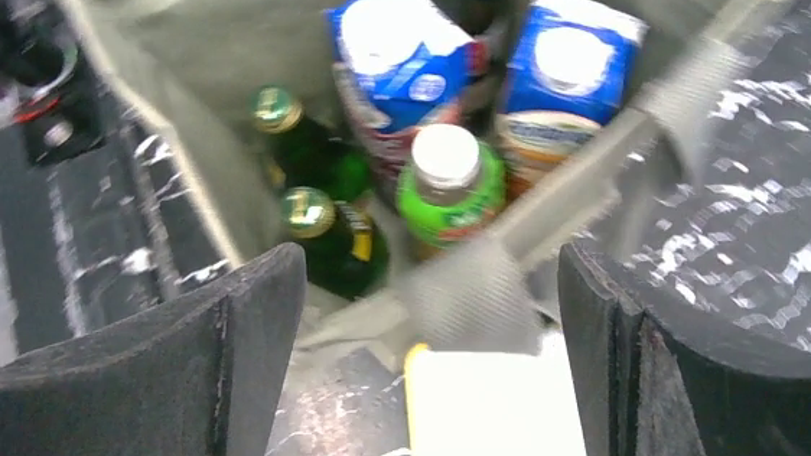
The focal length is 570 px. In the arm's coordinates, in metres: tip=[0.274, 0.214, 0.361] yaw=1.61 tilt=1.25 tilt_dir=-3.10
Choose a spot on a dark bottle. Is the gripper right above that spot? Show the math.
Dark bottle: at (306, 155)
Going straight down, the gripper lands at: (438, 287)
Gap right in the image ≈ -0.091 m
Gap up in the image ≈ 0.117 m
Image right, in the arm's axes = (cos(yaw), sin(yaw)) = (cos(1.61), sin(1.61)) = (-0.039, 0.999)
Image up, in the arm's axes = (-sin(yaw), cos(yaw)) = (-0.999, -0.039)
Move = gap right × image right + gap up × image up = -0.091 × (-0.039, 0.999) + 0.117 × (-0.999, -0.039) = (-0.113, -0.095) m
New position = tip + move = (0.274, 0.214) + (-0.113, -0.095) = (0.161, 0.119) m
Distance to move = √((-0.113)² + (-0.095)²) = 0.148 m
Lined up (within 0.02 m)? 0.148 ≥ 0.02, so no
